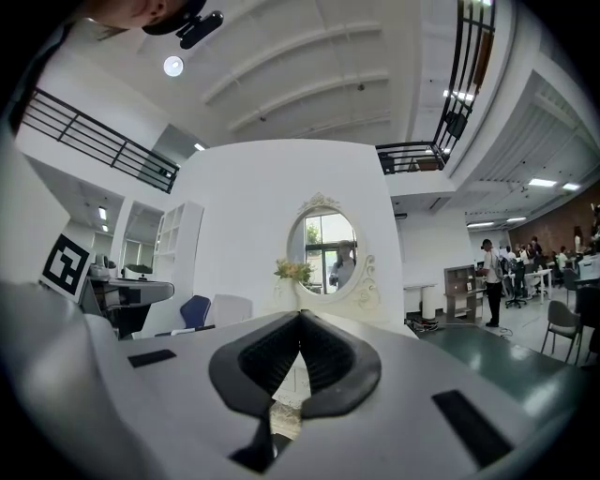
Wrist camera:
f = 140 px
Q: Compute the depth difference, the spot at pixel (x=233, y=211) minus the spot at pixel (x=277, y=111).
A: -212 cm
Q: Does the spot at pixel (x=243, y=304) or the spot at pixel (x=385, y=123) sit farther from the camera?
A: the spot at pixel (x=385, y=123)
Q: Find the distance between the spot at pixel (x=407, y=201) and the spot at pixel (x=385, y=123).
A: 356 cm
